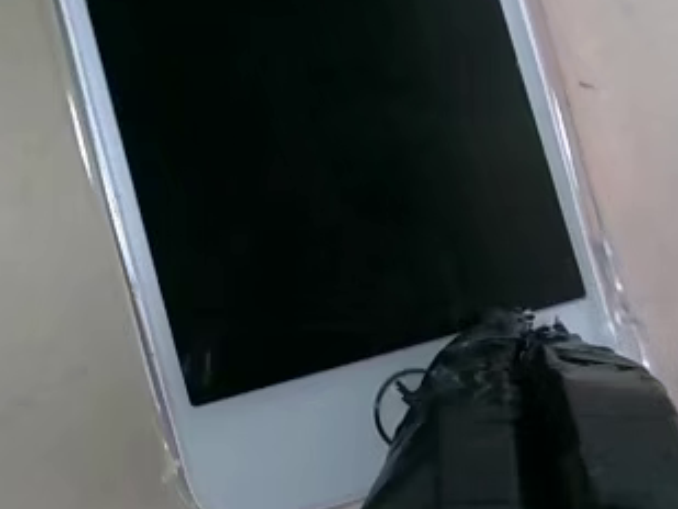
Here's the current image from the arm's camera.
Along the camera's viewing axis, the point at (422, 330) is 0.111 m out.
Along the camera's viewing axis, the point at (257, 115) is 0.116 m out.
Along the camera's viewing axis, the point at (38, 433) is 0.116 m out.
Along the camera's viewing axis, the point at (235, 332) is 0.112 m out.
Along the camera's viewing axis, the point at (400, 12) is 0.118 m out.
